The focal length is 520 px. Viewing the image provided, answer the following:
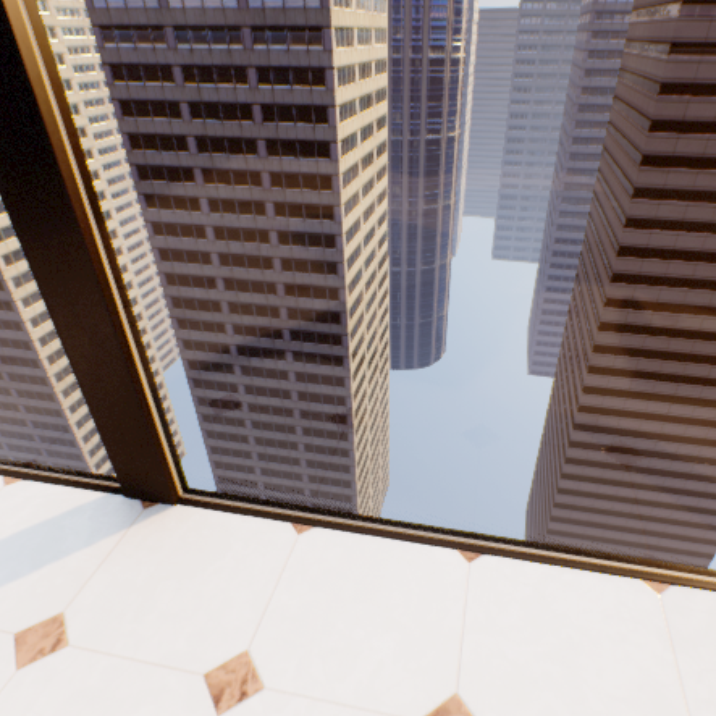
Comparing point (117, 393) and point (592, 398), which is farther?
point (592, 398)

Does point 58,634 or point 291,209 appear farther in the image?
point 291,209

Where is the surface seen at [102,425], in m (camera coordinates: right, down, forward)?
(-1.08, 0.30, 2.28)

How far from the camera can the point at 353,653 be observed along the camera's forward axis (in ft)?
5.86

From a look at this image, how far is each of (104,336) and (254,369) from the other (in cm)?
7774

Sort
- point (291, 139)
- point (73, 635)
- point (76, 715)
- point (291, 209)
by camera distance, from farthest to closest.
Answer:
point (291, 209) > point (291, 139) > point (73, 635) > point (76, 715)

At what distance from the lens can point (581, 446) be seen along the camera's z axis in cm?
6796

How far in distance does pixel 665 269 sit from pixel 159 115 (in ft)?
193

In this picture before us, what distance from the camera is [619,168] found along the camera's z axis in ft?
193

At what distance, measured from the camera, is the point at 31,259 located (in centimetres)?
191

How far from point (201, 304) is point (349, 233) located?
2381 centimetres

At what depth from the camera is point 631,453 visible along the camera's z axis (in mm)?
66398

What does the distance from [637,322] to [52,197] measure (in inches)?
2563

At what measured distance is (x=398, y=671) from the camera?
5.65ft

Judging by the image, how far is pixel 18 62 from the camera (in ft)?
5.12

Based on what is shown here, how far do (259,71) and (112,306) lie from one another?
63.6 meters

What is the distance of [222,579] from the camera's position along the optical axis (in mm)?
2088

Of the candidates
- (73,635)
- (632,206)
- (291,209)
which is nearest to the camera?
(73,635)

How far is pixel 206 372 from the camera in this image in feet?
267

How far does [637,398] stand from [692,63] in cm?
3582

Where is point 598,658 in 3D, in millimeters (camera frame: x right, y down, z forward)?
(858, 1070, 1707)

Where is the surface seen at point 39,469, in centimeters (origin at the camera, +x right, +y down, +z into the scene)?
(-158, 57, 270)
